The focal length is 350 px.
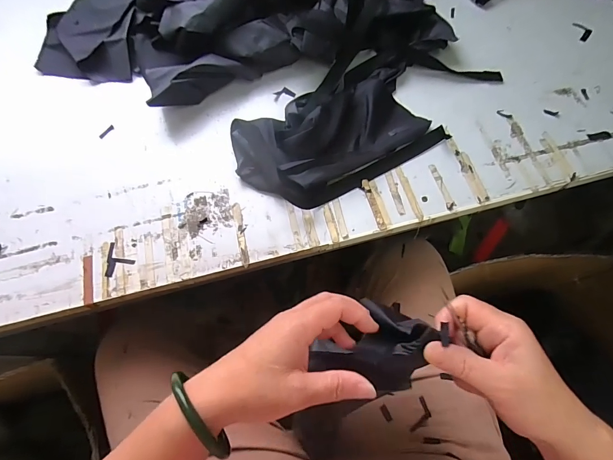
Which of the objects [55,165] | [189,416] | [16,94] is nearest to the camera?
[189,416]

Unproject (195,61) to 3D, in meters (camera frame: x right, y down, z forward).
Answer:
(-0.158, -0.240, 0.501)

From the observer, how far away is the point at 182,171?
488mm

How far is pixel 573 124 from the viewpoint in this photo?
488 millimetres

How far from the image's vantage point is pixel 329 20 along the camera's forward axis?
1.649ft

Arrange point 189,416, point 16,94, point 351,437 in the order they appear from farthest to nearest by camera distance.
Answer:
point 16,94, point 351,437, point 189,416

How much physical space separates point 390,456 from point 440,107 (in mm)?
475

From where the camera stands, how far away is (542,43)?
0.55 m

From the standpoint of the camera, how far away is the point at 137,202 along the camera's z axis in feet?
1.54

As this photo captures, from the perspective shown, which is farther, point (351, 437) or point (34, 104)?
point (34, 104)

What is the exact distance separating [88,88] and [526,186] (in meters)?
0.66

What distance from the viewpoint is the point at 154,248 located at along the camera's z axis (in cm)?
44.3

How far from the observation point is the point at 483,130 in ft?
1.61

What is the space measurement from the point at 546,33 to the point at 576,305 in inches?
24.76

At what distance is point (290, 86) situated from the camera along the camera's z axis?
532 millimetres

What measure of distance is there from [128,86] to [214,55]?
0.15 metres

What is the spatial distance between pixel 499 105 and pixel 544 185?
140 mm

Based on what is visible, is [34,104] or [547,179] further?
[34,104]

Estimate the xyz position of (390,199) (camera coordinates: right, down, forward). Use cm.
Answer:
(11.3, -4.1, 45.8)

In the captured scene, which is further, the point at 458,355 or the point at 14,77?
the point at 14,77

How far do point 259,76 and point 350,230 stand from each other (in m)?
0.28

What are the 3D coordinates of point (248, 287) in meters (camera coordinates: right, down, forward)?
(-0.141, 0.143, 0.857)

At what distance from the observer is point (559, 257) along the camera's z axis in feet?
2.18
